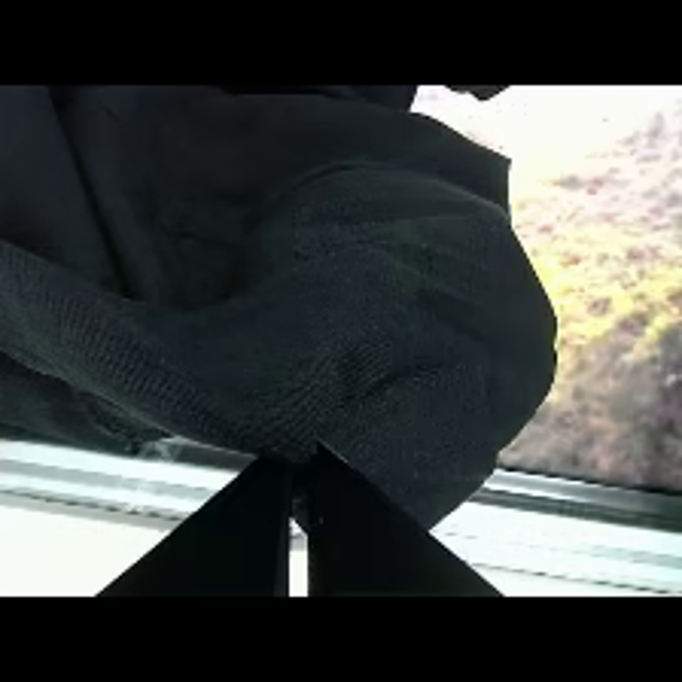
<question>how far away is pixel column 640, row 229 from the camera in this shot</question>
<answer>39.7 cm.</answer>
<question>Would pixel column 522, row 126 be farther from the viewpoint than pixel column 92, row 519? (yes/no)</question>
<answer>No.</answer>
<question>What's the depth of pixel column 147, row 509 in this frame?</question>
<answer>46.3 cm.</answer>
<question>What's the camera's distance to pixel column 503, row 464?</question>
<answer>43.0 cm.</answer>
<question>Quick sanity check: pixel column 74, row 482 more than 20 cm out from the camera? (yes/no)</question>
<answer>Yes.</answer>
